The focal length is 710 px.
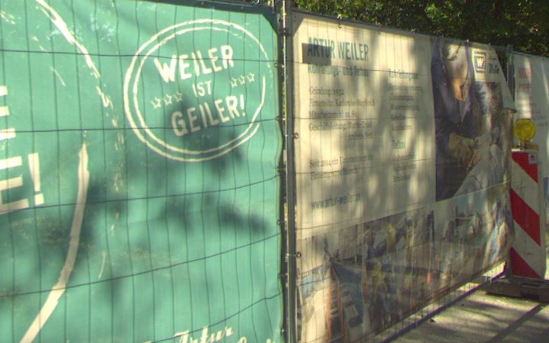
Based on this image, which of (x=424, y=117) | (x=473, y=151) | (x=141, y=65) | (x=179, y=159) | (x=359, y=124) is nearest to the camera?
(x=141, y=65)

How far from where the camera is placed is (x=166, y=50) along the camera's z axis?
288 cm

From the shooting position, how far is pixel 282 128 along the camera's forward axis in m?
3.39

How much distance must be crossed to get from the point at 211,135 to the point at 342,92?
1069 mm

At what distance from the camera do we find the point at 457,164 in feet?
16.9

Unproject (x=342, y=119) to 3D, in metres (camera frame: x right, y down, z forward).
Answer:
(0.35, -0.27, 3.87)

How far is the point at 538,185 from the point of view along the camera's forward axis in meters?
6.31

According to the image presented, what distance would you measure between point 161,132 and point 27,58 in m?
0.65

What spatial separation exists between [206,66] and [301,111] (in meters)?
0.67

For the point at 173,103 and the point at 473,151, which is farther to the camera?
the point at 473,151

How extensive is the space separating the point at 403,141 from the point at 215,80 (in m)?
1.76

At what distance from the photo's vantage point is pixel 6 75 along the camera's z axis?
2.32 meters

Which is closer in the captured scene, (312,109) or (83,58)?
(83,58)

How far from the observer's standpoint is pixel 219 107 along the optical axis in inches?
121

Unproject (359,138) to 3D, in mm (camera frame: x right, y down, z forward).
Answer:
(454, -182, 4026)

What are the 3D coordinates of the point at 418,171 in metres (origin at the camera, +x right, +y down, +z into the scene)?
(0.89, -0.01, 4.68)

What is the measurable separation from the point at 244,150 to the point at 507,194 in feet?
11.8

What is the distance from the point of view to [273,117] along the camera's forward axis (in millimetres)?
3351

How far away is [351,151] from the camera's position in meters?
3.94

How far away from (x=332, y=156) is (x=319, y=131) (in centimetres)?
15

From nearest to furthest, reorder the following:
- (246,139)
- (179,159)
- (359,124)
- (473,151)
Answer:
(246,139), (359,124), (473,151), (179,159)

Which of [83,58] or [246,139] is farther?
[246,139]

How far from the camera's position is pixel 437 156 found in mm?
4899
